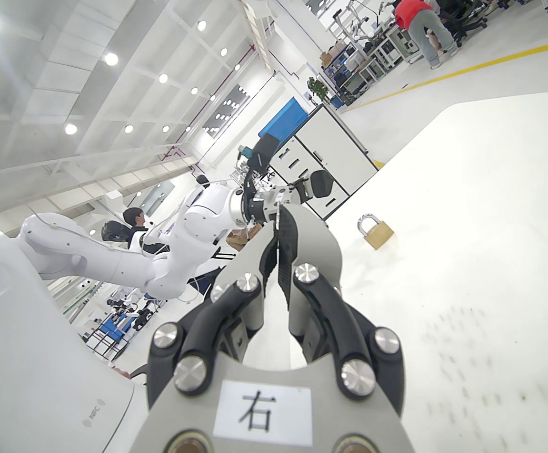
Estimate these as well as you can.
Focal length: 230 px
* **measured depth of the spot at column 423, row 324:** 0.8 ft
* **the lock at column 376, row 231 z distance from camera:** 1.3 ft
* **farther item, the spot at column 252, row 71 vs the spot at column 309, row 21:** the spot at column 252, row 71
